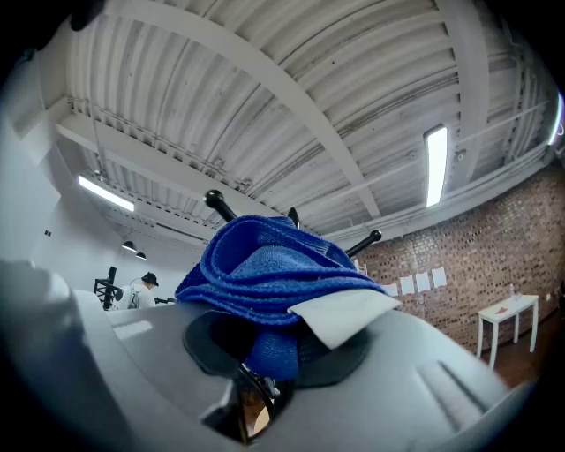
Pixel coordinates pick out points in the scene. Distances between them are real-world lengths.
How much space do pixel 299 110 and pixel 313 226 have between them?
7.724 ft

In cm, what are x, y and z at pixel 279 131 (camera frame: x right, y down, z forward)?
(-1.9, -85.7, 112.6)

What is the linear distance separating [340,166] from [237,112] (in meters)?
1.071

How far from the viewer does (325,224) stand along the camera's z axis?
279.2 centimetres

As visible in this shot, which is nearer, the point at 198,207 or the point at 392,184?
the point at 392,184

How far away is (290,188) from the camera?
184.7 cm

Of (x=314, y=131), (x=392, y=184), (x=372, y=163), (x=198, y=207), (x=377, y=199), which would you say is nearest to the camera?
(x=314, y=131)

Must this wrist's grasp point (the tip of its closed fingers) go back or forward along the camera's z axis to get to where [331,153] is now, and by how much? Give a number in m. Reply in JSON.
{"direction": "forward", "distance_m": 0.959}

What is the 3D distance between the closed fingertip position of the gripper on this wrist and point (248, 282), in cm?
4.2

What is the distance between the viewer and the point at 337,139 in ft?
3.103

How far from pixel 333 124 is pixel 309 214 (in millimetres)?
1644

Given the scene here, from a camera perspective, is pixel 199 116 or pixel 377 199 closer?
pixel 199 116

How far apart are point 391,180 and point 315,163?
1.150m

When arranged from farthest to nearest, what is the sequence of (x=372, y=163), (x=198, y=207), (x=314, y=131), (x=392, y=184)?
(x=198, y=207)
(x=392, y=184)
(x=372, y=163)
(x=314, y=131)

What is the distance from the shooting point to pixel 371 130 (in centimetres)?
98.7

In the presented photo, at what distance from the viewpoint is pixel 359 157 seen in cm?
128.9

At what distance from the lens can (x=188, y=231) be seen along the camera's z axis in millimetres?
2835

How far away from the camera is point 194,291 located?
0.072 m

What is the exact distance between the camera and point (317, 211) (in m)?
2.348

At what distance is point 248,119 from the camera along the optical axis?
1011mm

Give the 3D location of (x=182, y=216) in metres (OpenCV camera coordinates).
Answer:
(-2.305, -0.125, 2.684)

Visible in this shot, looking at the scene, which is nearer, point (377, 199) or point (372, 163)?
point (372, 163)

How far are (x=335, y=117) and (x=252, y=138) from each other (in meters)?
0.802

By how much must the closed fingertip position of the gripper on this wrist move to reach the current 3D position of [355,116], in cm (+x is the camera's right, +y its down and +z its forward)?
(66.2, -98.6, 80.2)

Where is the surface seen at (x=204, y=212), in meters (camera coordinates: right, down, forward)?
(-1.568, -0.199, 2.490)

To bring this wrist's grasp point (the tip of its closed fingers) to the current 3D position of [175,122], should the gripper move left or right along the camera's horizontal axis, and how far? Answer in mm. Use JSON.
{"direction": "left", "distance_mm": 1062}

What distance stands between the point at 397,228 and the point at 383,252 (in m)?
0.490
